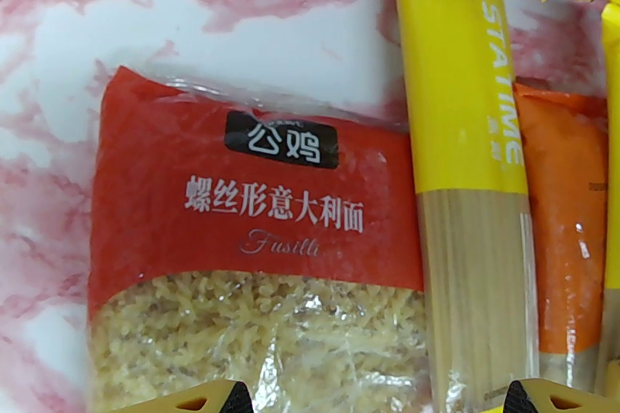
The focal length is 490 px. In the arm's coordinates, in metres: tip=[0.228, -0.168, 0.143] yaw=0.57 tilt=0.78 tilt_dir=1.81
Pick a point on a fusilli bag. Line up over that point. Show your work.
Fusilli bag: at (252, 239)
Spot straight below the gripper: (276, 341)
Error right in the image: about -0.010 m
Error up in the image: about 0.038 m
Image right, in the arm's axes = (cos(yaw), sin(yaw)) = (cos(0.57), sin(0.57)) = (0.842, 0.540)
Image up, in the arm's axes = (-sin(yaw), cos(yaw)) = (-0.540, 0.842)
Move = error right * image right + error up * image up = -0.010 * (0.842, 0.540) + 0.038 * (-0.540, 0.842) = (-0.029, 0.027) m
Goal = tip + move = (0.228, -0.168) + (-0.029, 0.027) = (0.199, -0.141) m
Distance to move = sqrt((-0.029)^2 + 0.027^2) = 0.040 m
Lined up already (within 0.02 m)? 0.040 >= 0.02, so no
